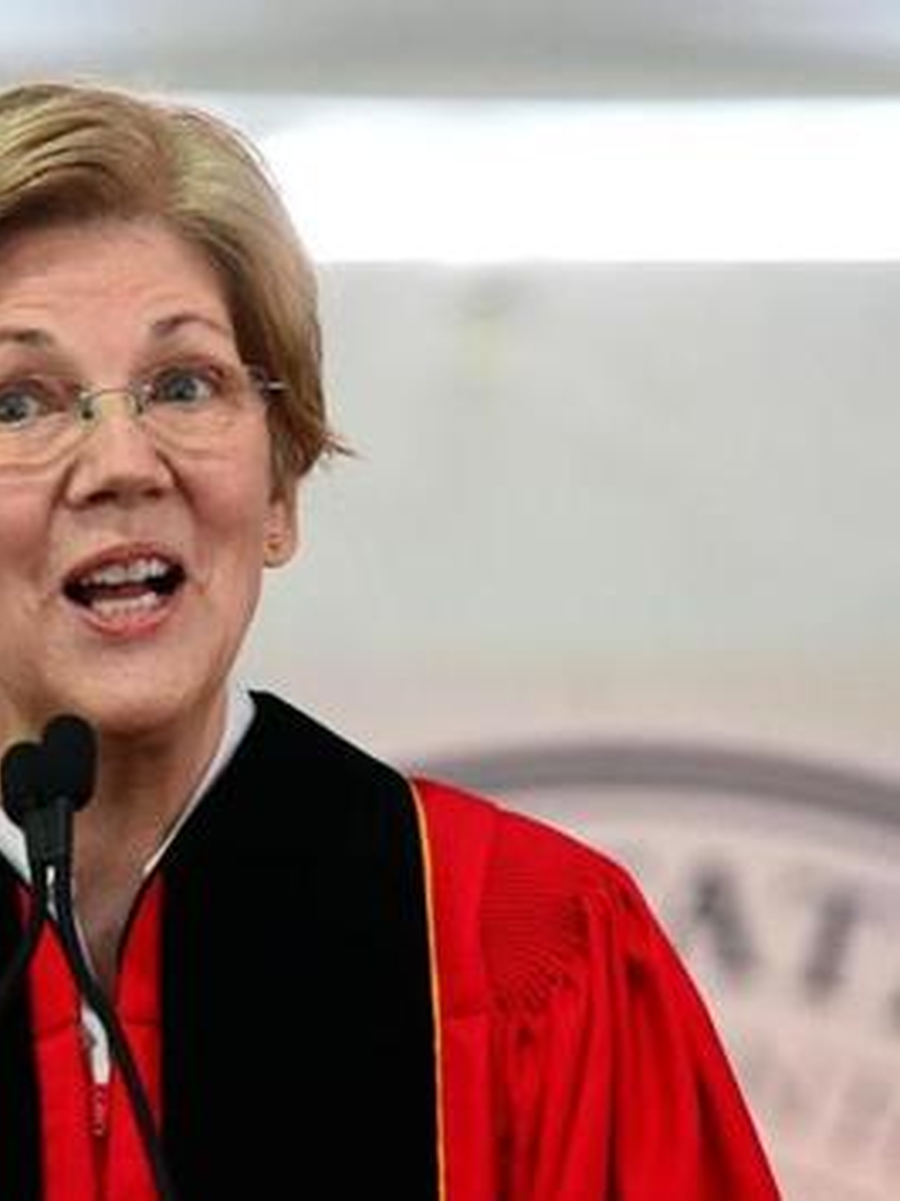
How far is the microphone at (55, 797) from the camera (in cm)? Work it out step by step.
Opposite edges: (57, 716), (57, 875)
True size across the line of sight: about 5.3 cm
Apparent size = 875 - 716 = 159 px
Focal length: about 14540 px
Depth = focal length * true size / apparent size = 14540 * 5.3 / 159 = 484.7 cm
